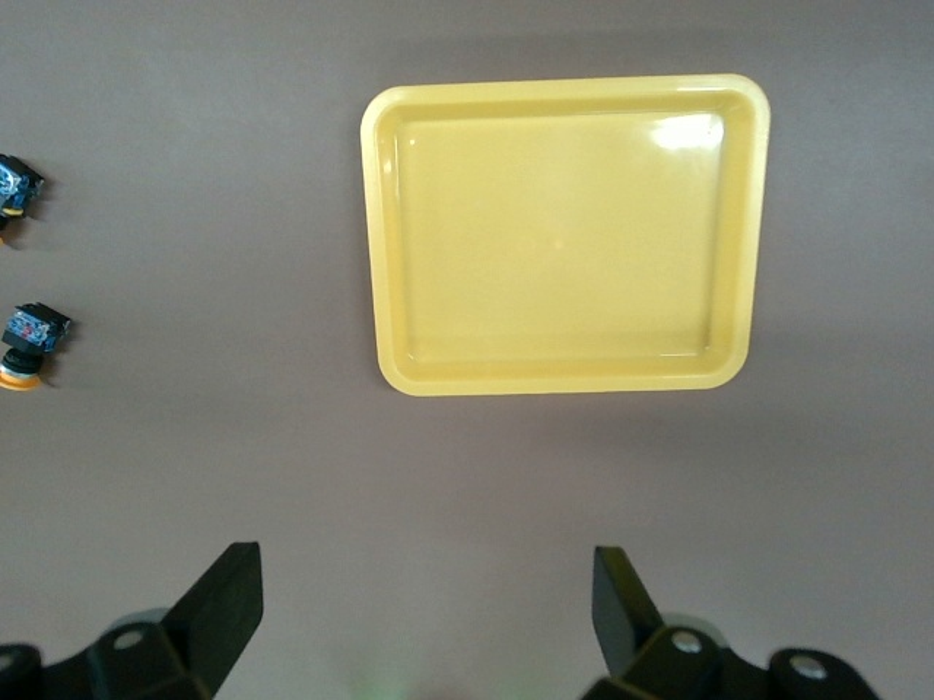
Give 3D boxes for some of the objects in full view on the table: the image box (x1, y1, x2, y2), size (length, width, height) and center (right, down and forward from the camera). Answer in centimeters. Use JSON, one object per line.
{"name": "yellow plastic tray", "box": [362, 74, 769, 395], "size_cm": [33.3, 26.3, 2.5], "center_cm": [8.4, -9.2, 49.5]}

